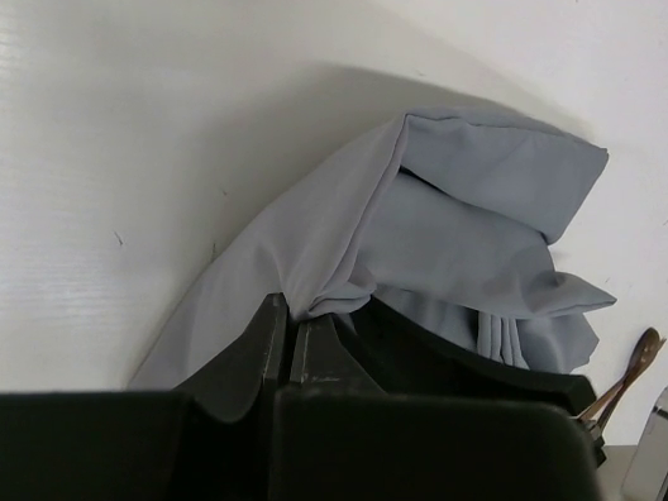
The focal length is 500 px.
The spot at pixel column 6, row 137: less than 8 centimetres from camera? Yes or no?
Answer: no
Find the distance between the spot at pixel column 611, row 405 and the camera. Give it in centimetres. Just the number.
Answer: 58.5
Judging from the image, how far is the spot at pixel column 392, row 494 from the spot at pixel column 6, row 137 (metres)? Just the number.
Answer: 0.206
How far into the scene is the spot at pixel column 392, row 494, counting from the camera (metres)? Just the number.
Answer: 0.031
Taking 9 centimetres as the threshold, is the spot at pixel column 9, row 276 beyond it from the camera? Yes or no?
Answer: yes
